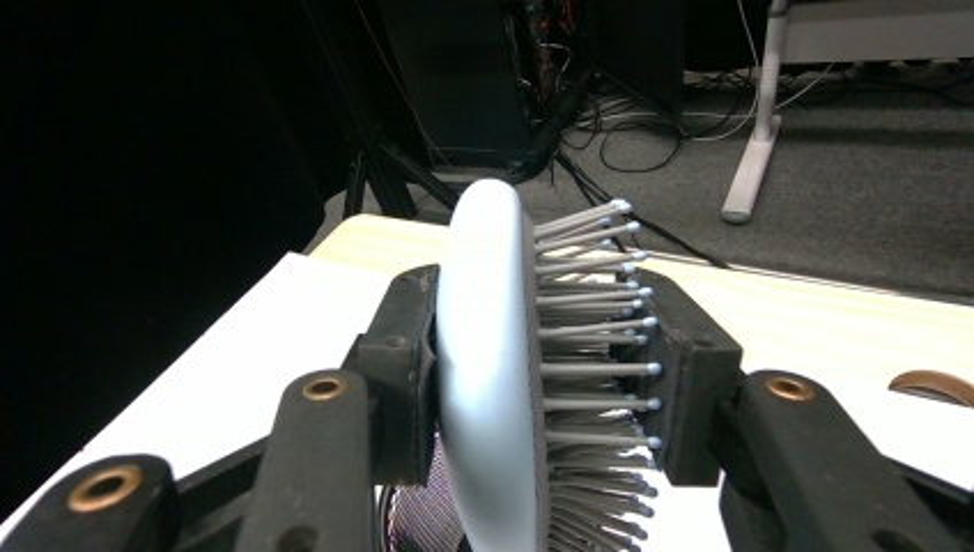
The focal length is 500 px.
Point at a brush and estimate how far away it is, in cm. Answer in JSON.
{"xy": [538, 500], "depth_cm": 7.9}
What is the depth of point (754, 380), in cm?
7.1
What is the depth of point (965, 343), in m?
0.31
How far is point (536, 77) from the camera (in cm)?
164.6
